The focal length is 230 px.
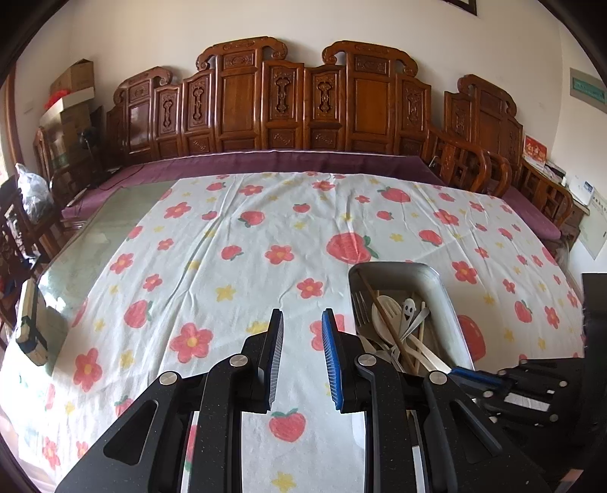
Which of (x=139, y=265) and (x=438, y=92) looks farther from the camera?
(x=438, y=92)

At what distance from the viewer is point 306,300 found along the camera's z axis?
299 millimetres

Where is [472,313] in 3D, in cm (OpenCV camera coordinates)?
(25.2, 8.2, 27.4)

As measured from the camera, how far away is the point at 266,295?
0.306 m

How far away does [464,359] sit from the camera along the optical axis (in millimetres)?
182

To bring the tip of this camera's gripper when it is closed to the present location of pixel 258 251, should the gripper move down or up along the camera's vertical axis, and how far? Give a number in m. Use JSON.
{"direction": "up", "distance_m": 0.045}

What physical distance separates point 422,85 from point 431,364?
53.79 inches

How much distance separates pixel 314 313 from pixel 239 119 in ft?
3.892

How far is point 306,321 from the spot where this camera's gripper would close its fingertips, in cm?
15.2

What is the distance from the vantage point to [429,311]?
273mm

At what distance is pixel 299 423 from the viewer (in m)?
0.186

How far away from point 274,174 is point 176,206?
269 mm

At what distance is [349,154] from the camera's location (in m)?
1.052

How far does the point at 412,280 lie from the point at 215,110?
4.249ft

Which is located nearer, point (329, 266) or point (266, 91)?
point (329, 266)

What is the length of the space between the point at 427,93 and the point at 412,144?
33.9 cm

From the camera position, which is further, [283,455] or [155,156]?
[155,156]

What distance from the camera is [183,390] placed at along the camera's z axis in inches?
2.52

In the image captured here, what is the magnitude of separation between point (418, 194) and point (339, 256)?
13.45 inches

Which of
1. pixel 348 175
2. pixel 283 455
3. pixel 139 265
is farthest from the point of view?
pixel 348 175

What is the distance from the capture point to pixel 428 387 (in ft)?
0.207

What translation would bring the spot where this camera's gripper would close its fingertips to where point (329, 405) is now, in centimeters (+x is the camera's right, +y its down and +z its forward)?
(2.7, 11.4, 7.0)

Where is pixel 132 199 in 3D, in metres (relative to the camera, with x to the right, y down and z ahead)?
(-0.502, -0.172, 0.535)

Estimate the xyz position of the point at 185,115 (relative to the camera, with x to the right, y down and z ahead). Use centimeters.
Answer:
(-68.5, -83.1, 104.4)

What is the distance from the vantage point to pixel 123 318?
10.22 inches

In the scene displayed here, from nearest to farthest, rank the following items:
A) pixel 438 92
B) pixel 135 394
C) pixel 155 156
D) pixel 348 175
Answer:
1. pixel 135 394
2. pixel 348 175
3. pixel 438 92
4. pixel 155 156

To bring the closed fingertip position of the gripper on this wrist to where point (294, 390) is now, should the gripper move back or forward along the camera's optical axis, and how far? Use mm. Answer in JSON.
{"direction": "forward", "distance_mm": 83}
